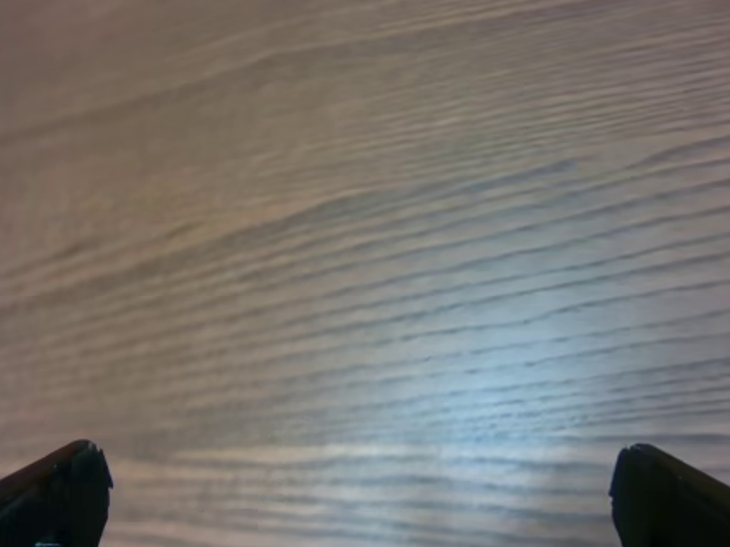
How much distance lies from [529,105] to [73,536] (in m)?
0.25

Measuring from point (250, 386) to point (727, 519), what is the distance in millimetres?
214

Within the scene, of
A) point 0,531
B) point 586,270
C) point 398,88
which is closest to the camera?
point 0,531

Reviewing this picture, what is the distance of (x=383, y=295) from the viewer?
252 millimetres

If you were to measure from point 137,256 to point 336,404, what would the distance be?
0.14 metres

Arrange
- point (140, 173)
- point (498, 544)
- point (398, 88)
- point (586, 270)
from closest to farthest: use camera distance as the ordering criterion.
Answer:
point (498, 544) < point (586, 270) < point (398, 88) < point (140, 173)

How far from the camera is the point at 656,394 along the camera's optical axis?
0.21 metres

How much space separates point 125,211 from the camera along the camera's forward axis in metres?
0.31

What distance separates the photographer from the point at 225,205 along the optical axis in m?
0.29

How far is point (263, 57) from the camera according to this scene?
1.052 ft

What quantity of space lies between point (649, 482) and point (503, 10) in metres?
0.27

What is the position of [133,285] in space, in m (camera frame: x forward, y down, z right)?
(0.293, 0.006, -0.126)

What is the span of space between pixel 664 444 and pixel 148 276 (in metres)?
0.26

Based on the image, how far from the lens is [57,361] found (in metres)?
0.29

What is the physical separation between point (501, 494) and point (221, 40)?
0.30 m

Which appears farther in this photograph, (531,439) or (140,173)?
(140,173)

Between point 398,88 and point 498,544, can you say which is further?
point 398,88

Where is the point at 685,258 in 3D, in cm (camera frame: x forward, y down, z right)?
(22.2, -0.6, 13.2)

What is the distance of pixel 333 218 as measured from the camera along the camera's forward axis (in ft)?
0.89

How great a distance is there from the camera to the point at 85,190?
325mm

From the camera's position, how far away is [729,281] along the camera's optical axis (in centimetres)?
21.5

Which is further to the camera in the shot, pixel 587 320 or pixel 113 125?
pixel 113 125

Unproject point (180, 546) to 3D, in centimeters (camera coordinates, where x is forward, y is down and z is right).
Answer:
(24.0, 12.3, -8.3)
